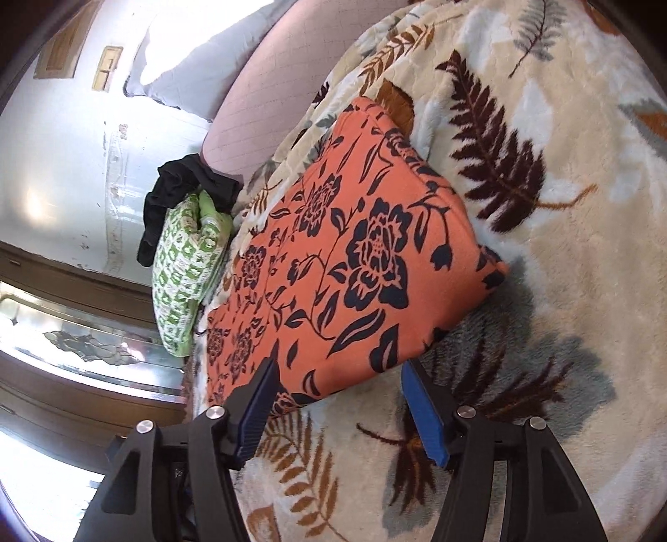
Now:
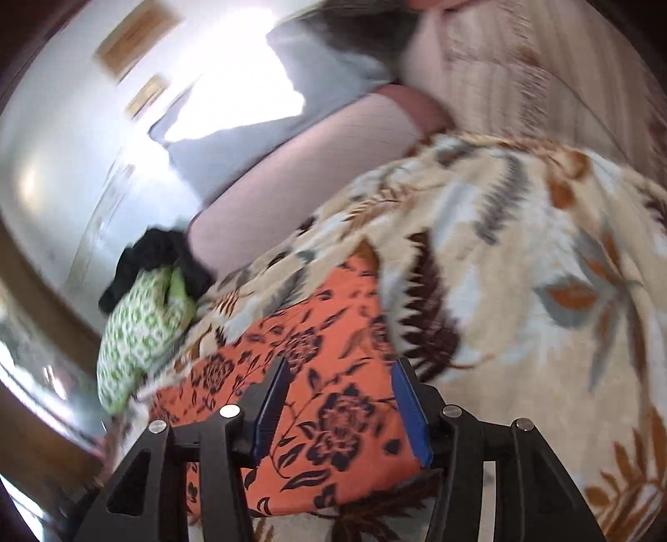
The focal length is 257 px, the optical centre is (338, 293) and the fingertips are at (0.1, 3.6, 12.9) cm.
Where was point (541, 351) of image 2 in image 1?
[653, 190]
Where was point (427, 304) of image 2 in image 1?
[484, 130]
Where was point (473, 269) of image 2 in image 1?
[531, 83]
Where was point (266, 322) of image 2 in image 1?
[288, 193]
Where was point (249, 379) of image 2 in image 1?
[281, 254]
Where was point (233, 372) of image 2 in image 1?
[266, 256]
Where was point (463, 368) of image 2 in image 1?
[556, 207]
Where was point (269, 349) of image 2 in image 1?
[295, 217]
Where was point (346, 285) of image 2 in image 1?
[359, 121]
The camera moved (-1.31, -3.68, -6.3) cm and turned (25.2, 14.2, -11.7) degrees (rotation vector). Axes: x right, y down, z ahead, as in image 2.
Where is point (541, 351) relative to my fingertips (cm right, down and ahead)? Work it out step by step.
Match in image 1: (653, 190)
Lens distortion: too large to triangulate
Estimated depth ~ 14.7 cm
Right of the camera ~ 15.6 cm
Down from the camera ~ 4.4 cm
Offset = (right, down, depth) - fingertips = (15.6, 4.4, 14.7) - (0.1, 3.6, 12.9) = (15.5, 0.8, 1.8) cm
Between the fingers? no
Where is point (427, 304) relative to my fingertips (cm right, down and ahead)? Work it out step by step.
Match in image 1: (484, 130)
Lens distortion: too large to triangulate
Estimated depth ~ 25.1 cm
Right of the camera ~ 9.1 cm
Down from the camera ~ 1.2 cm
Offset = (right, down, depth) - fingertips = (9.1, 1.2, 25.1) - (0.1, 3.6, 12.9) = (9.0, -2.4, 12.2) cm
Between the fingers? no
